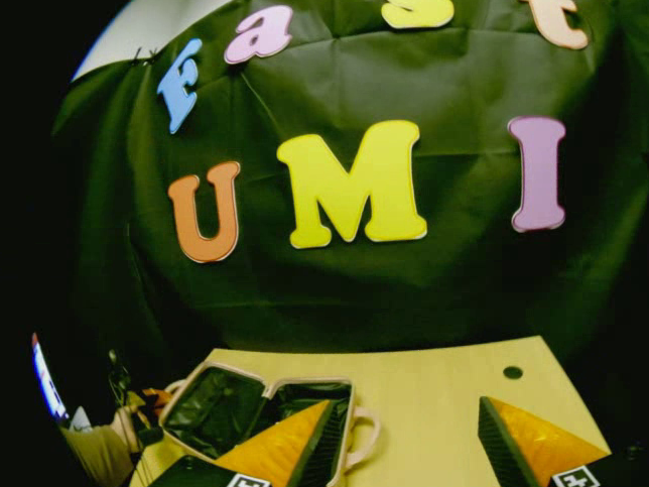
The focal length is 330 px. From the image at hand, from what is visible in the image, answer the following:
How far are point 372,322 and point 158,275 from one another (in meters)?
0.821

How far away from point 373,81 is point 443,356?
85.2cm

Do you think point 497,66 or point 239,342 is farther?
point 239,342

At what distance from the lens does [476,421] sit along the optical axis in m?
0.544

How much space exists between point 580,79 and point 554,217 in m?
0.455

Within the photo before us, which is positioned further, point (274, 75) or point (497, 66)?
point (274, 75)

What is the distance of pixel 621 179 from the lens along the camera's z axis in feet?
2.053

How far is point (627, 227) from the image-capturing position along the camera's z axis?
0.633 metres

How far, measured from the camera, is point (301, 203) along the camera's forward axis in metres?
0.852

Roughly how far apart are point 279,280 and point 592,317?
36.83 inches

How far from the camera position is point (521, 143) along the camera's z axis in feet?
2.153

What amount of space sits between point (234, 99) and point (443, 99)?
577 mm

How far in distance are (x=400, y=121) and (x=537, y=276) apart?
1.855ft

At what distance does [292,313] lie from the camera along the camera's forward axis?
0.960 m

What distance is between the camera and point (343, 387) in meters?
0.707

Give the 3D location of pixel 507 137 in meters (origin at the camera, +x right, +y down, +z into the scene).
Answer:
(0.406, -0.304, 0.664)

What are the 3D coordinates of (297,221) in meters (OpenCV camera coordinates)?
(-0.071, -0.068, 0.870)

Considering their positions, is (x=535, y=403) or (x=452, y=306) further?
(x=452, y=306)

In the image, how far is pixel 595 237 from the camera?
2.210 ft

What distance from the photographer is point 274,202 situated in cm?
89.3

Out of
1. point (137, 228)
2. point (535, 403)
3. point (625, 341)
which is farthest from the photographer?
point (137, 228)

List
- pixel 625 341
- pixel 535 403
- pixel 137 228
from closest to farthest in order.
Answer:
1. pixel 535 403
2. pixel 625 341
3. pixel 137 228

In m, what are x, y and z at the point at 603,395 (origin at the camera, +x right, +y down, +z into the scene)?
(0.954, 0.572, 0.727)
